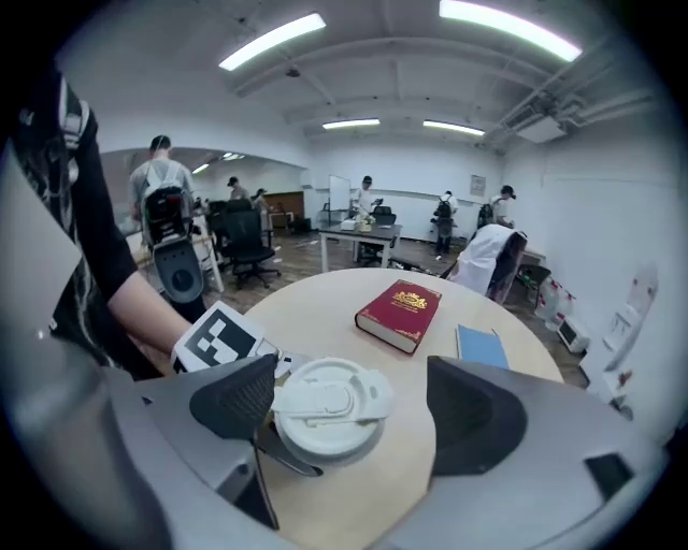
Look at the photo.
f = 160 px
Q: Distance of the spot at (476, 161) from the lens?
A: 310.4 cm
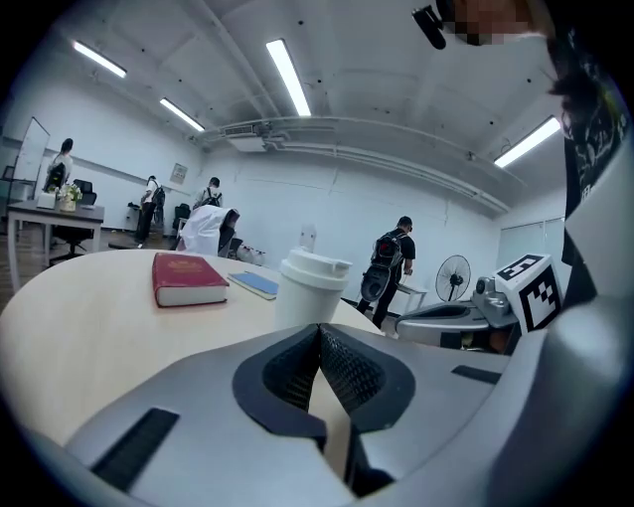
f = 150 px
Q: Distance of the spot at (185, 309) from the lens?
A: 25.8 cm
